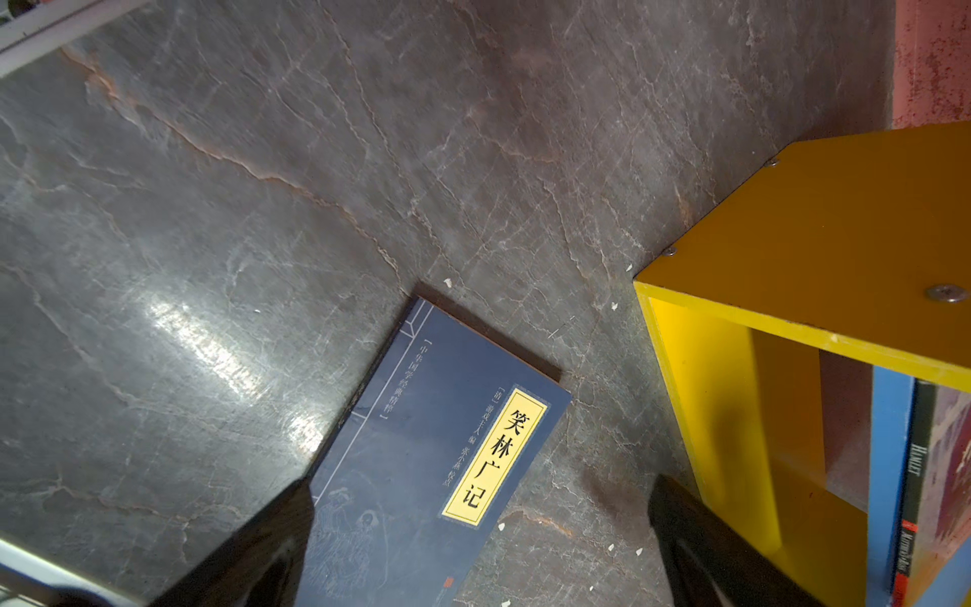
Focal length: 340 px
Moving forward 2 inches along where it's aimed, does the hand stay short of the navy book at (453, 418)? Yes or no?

yes

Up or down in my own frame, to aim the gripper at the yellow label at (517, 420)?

down

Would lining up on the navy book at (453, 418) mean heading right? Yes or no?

no

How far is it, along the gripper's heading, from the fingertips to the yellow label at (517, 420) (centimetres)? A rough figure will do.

11

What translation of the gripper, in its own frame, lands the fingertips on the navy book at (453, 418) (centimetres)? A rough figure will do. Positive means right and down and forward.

[-2, 7, 10]

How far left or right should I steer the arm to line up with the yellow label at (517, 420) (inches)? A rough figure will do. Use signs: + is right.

1

